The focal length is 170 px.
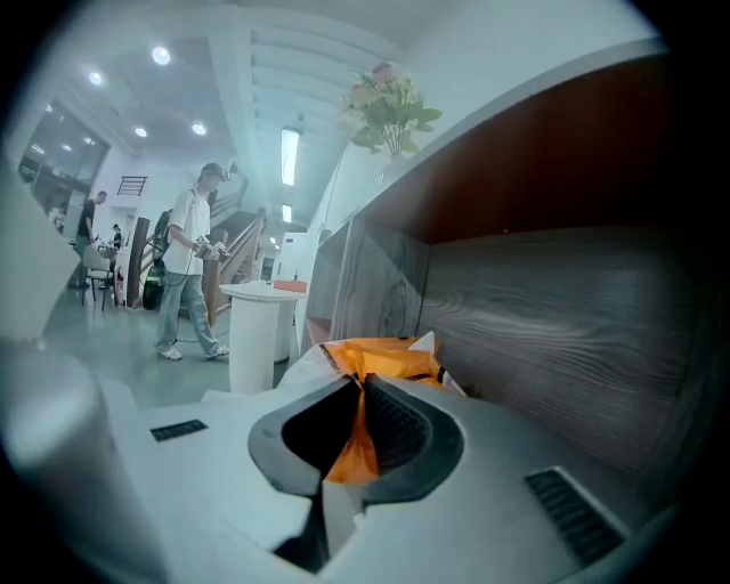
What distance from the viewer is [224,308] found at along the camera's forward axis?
8.450 feet

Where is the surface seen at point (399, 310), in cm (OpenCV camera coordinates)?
(5.2, 3.4, 25.2)

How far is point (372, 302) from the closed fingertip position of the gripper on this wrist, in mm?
132

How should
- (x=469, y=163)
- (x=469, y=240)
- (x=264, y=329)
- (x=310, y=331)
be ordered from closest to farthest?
(x=469, y=163)
(x=469, y=240)
(x=310, y=331)
(x=264, y=329)

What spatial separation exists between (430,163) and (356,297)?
0.550 feet

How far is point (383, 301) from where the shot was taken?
0.785 ft

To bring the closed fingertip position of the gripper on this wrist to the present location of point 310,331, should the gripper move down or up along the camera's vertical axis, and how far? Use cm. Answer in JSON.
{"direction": "down", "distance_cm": 4.7}

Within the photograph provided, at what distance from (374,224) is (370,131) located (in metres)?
0.194

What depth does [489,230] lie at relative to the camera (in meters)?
0.163

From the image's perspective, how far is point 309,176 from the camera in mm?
2598

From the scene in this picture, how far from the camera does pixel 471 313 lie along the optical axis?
0.186m

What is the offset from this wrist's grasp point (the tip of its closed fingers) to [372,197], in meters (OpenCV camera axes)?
(0.015, -0.146, 0.058)

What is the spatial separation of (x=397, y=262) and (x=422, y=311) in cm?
8.8

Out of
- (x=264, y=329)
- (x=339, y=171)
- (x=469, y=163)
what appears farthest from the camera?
(x=339, y=171)

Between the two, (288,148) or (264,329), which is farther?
(288,148)

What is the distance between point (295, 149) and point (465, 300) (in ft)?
7.290

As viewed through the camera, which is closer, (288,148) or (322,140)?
(288,148)

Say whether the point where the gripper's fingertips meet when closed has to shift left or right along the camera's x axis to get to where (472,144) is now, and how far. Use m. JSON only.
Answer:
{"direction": "right", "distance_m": 0.067}

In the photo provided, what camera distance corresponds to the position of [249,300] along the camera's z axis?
899mm

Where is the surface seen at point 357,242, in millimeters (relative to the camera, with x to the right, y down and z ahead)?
(-10, -59, 218)

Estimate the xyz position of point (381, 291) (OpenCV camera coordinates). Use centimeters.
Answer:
(2.3, 0.4, 23.7)

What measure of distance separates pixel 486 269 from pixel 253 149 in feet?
9.835

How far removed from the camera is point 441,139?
0.261 ft

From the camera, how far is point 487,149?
0.227 feet

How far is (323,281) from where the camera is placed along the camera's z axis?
0.518 metres

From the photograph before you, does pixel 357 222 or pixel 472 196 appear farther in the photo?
pixel 357 222

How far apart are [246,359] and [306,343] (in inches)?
29.02
